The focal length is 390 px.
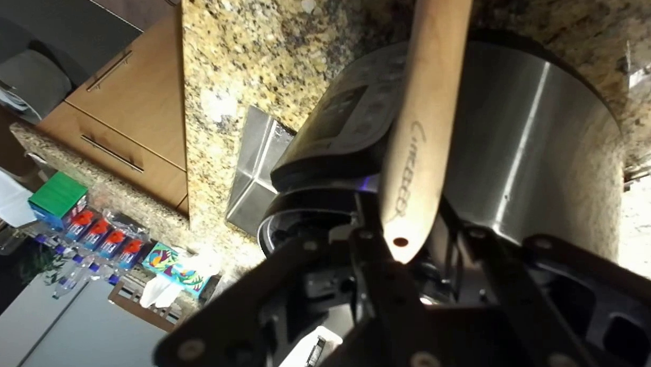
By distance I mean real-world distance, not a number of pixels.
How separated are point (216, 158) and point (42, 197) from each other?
0.857 metres

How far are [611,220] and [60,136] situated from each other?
1.325m

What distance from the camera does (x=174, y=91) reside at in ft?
4.320

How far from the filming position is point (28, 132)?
1.108 meters

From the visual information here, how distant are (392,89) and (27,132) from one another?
1.244 m

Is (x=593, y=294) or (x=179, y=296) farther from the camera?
(x=179, y=296)

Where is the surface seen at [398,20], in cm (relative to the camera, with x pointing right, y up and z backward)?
(5.9, 13.2, -31.5)

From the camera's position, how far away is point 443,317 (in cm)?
9.2

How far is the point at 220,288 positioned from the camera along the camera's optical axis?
1.333 m

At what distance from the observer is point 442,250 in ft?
0.498

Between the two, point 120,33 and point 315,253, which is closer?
point 315,253

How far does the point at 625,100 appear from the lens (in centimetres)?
28.4

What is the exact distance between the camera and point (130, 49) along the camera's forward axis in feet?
4.366

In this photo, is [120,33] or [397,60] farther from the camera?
[120,33]

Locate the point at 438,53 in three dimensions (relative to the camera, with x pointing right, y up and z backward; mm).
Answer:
(42, 48, -143)

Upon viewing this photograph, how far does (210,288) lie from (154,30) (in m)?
0.939

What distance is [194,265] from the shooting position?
4.431ft

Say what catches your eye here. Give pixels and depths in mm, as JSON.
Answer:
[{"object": "handle", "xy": [428, 108], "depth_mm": 144}]
